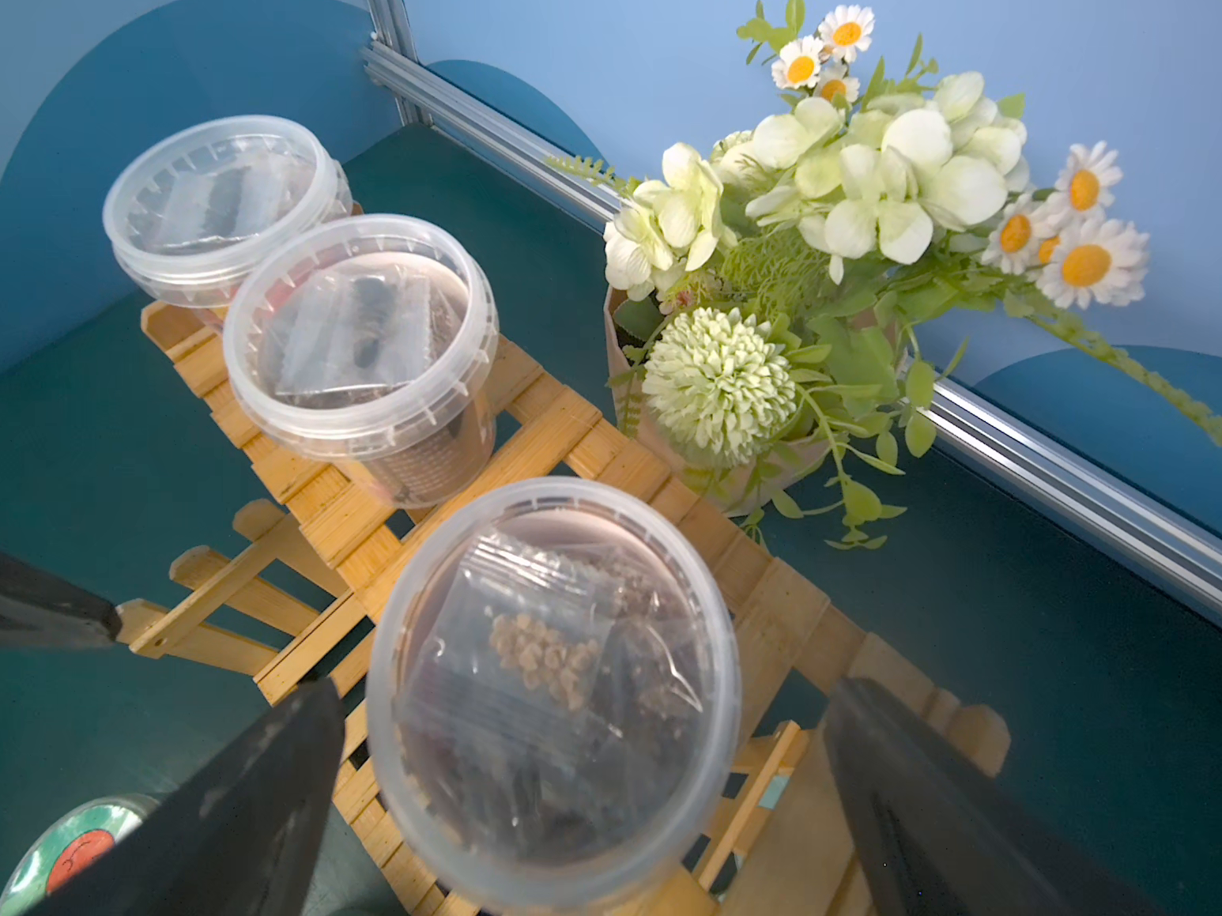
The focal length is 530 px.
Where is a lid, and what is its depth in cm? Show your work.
Pixel: (553, 680)
Edge pixels: (367, 699), (739, 688)
Apparent span = √((739 − 367)² + (699 − 688)²) = 372 px
Real span ≈ 6.5 cm
Depth = focal length × real span ÷ apparent span = 530 × 6.5 ÷ 372 = 9.3 cm
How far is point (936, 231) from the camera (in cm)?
18.6
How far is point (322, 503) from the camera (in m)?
0.186
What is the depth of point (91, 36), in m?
0.494
